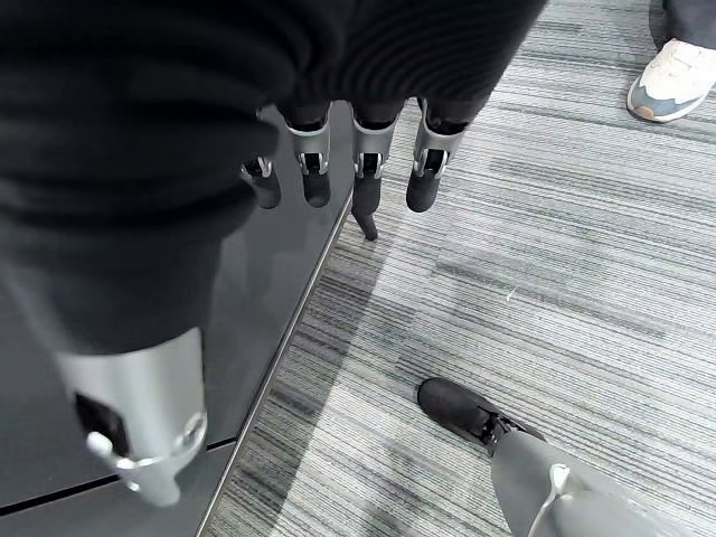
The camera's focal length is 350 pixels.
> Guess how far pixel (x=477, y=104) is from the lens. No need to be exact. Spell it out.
ninety-four millimetres
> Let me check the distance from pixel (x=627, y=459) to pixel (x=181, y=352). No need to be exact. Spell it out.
six hundred thirty-eight millimetres
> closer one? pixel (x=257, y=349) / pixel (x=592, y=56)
pixel (x=257, y=349)
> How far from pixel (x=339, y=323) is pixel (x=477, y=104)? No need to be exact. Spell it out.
five hundred sixty-eight millimetres
